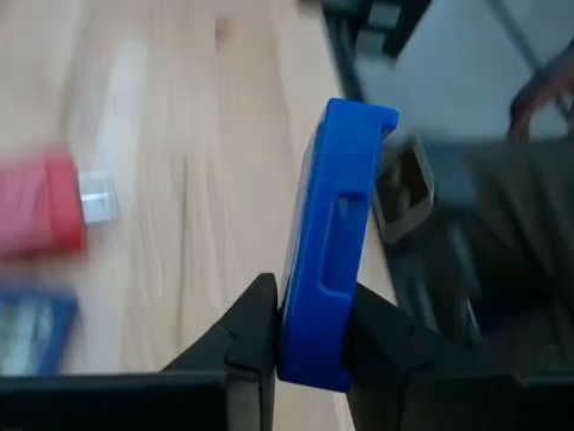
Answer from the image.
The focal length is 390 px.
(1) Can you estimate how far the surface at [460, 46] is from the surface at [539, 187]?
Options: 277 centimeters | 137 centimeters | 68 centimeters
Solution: 137 centimeters
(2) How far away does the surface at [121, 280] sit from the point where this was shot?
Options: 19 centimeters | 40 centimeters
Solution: 19 centimeters
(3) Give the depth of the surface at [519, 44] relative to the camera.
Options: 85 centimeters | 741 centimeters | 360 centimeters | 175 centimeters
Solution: 175 centimeters
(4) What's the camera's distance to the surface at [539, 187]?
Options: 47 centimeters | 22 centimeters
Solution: 47 centimeters
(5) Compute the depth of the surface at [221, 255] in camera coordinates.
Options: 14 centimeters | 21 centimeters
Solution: 21 centimeters
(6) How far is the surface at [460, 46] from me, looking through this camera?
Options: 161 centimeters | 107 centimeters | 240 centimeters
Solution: 161 centimeters
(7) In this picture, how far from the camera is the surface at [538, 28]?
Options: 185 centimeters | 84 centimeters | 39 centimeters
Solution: 185 centimeters
